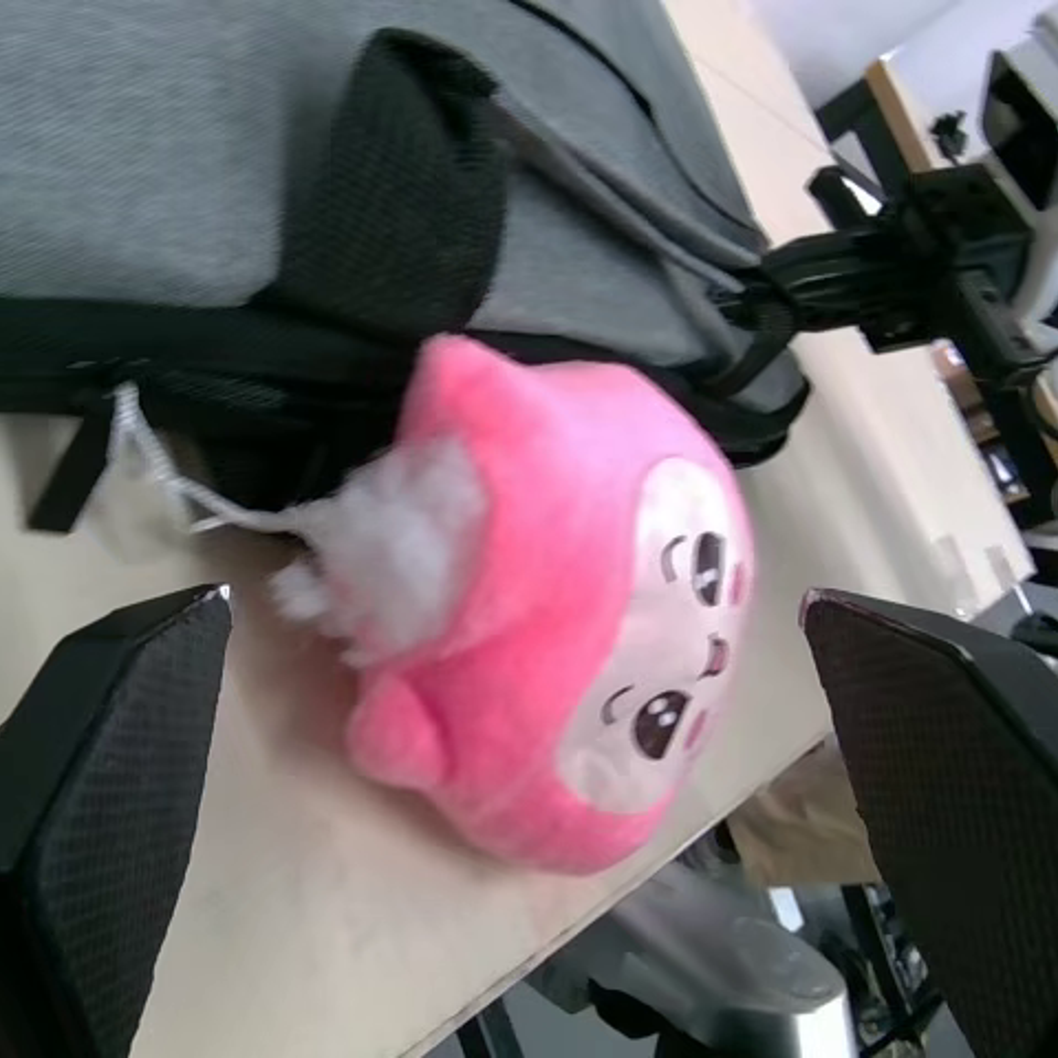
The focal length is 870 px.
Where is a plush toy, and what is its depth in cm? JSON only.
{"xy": [560, 602], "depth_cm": 13.9}
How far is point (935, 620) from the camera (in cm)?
8.3
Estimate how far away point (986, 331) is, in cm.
28.3
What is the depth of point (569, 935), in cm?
17.3
